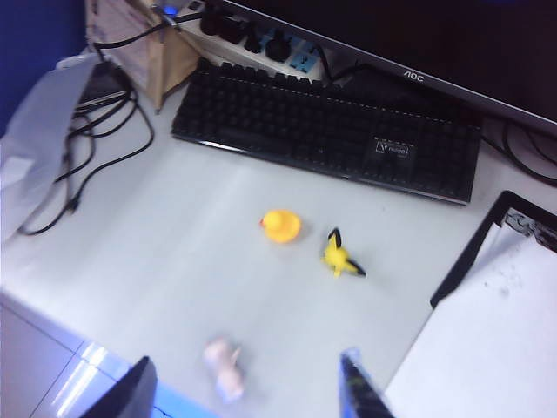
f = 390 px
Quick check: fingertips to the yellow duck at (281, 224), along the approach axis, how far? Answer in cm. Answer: 36.2 centimetres
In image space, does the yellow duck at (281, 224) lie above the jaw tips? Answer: yes
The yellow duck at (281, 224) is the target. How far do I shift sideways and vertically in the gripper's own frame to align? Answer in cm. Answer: left: 0.1 centimetres / down: 20.3 centimetres
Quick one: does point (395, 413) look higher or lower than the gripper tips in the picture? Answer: lower
